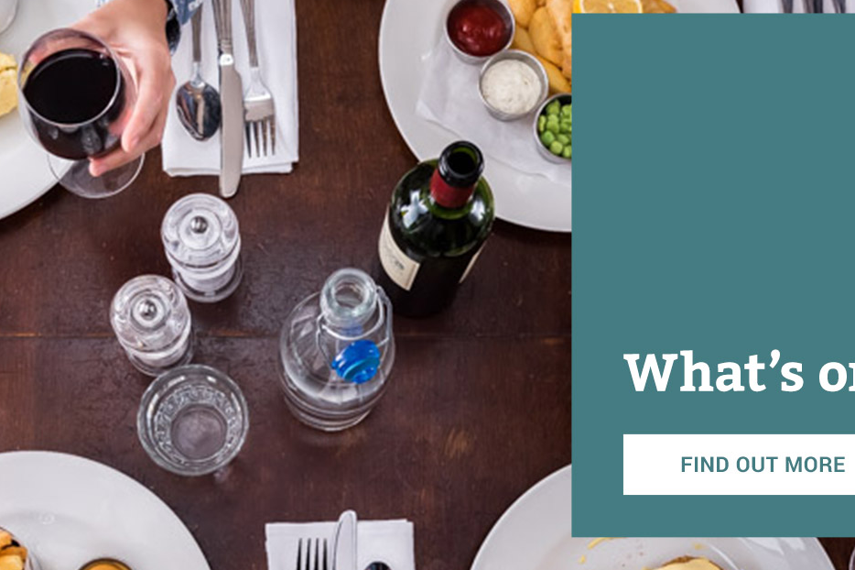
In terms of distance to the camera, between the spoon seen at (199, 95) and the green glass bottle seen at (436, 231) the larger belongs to the spoon.
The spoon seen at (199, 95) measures 4.0 centimeters across.
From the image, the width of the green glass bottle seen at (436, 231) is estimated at 7.5 centimeters.
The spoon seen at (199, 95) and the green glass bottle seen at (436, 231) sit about 28.0 centimeters from each other.
